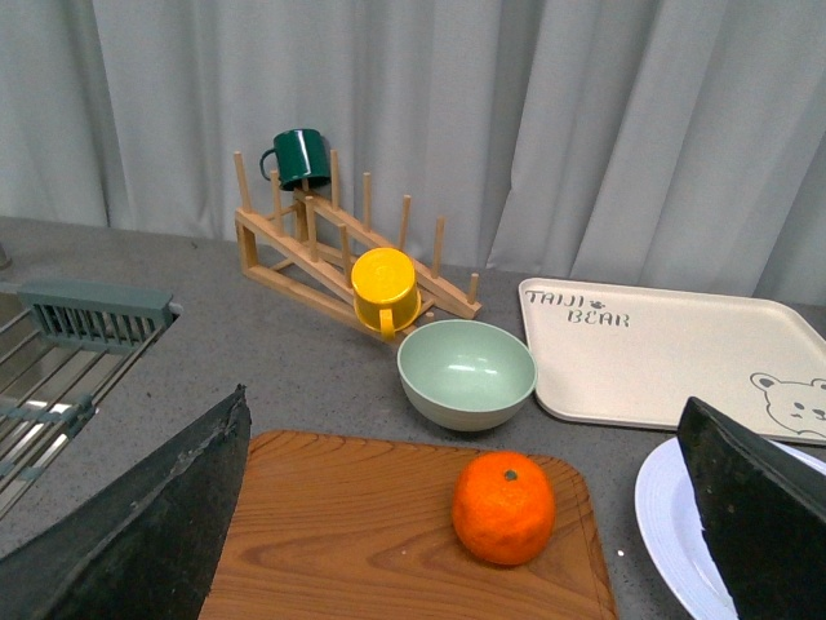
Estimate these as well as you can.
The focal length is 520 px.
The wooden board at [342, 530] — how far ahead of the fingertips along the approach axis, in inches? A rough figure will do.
Around 7 in to go.
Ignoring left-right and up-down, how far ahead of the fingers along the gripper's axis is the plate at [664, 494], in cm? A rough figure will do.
I'd say 21 cm.
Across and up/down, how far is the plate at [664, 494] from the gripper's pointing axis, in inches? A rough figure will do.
Shift 8 in right and 10 in down.
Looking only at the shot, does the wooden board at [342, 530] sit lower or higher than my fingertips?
In the shot, the wooden board at [342, 530] appears lower than the fingertips.
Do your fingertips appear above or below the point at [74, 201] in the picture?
In the picture, the fingertips are below the point at [74, 201].
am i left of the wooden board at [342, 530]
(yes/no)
No
